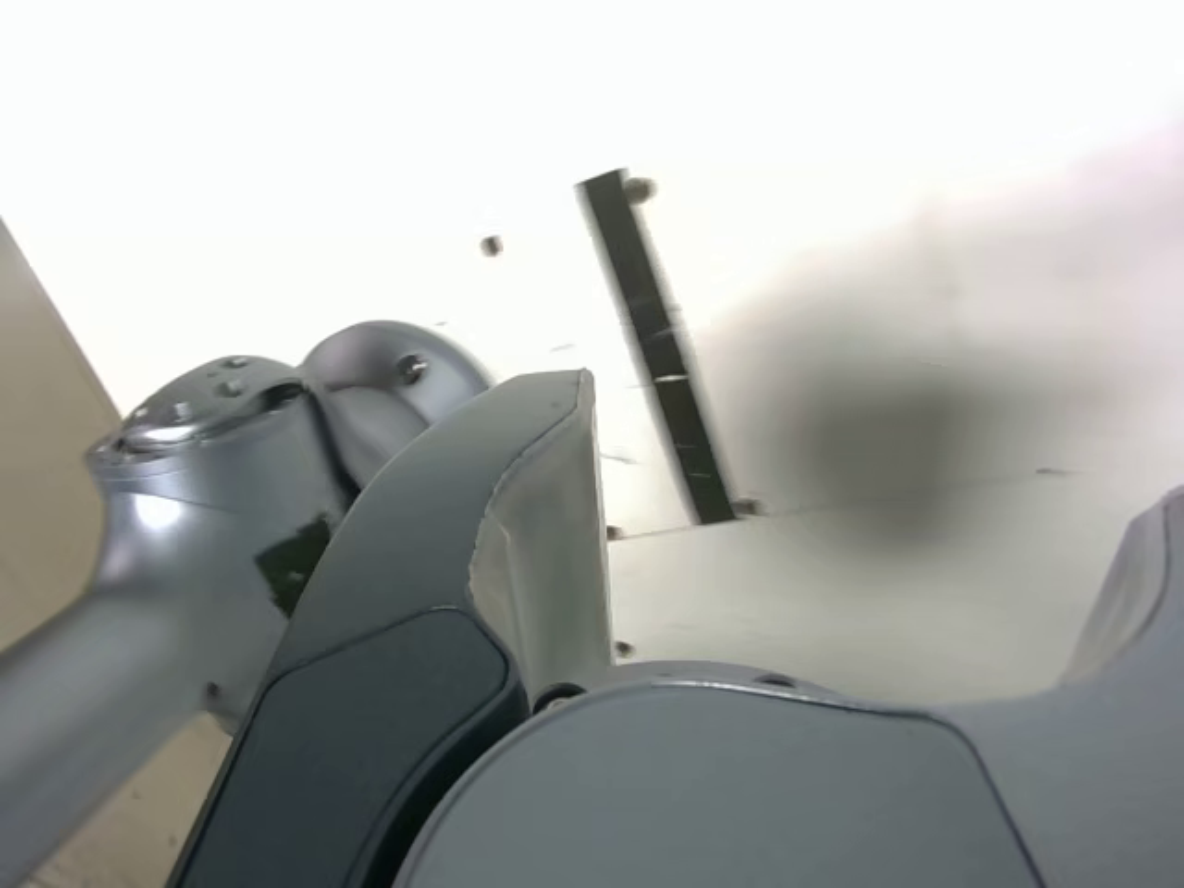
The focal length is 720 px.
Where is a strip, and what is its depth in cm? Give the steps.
Position in the image: (657, 352)
Endpoints: (599, 177), (719, 521)
Size in the image = √((719 - 599)² + (521 - 177)²) = 364 px
Real size ≈ 14.9 cm
Distance = focal length × real size / size in the image = 720 × 14.9 / 364 = 29.5 cm
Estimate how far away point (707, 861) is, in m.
0.05
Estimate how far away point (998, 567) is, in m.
0.29
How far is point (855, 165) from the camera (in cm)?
23.9
